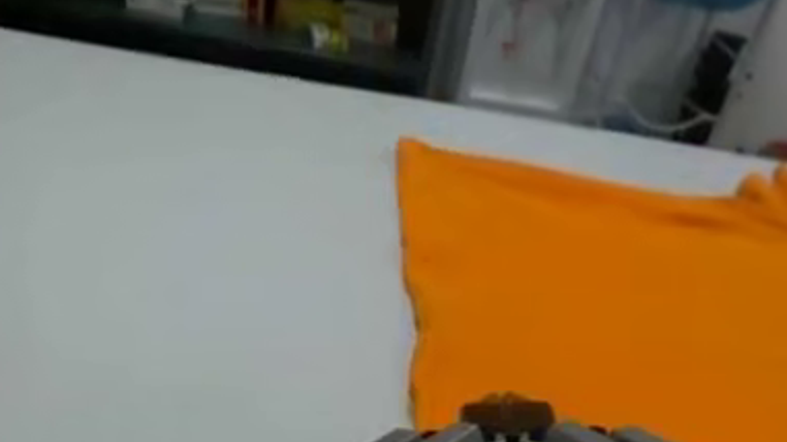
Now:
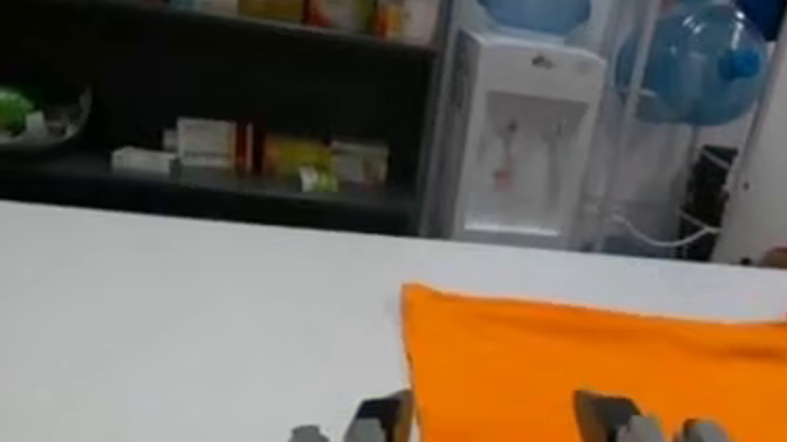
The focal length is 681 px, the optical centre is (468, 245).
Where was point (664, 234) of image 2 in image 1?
[663, 118]
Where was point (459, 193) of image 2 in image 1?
[466, 61]
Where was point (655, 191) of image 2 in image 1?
[661, 74]
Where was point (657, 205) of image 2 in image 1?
[661, 88]
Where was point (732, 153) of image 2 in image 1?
[740, 42]
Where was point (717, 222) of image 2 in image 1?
[717, 109]
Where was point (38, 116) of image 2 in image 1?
out of view
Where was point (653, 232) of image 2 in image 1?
[653, 115]
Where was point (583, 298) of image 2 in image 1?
[557, 164]
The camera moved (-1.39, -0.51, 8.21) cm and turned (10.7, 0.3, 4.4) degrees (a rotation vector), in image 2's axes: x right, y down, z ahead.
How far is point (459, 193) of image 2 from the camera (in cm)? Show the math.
In image 1: (466, 61)
Lens distortion: small
With the camera's turn undone = (466, 61) rotated by (-10.7, -0.3, -4.4) degrees = (454, 193)
Parallax in x = 454 - 459 = -5 px, too small to triangulate
Depth by eye ≈ 157.2 cm
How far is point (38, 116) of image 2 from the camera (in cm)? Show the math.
In image 1: out of view, so can't triangulate
Depth by eye ≈ 145.5 cm
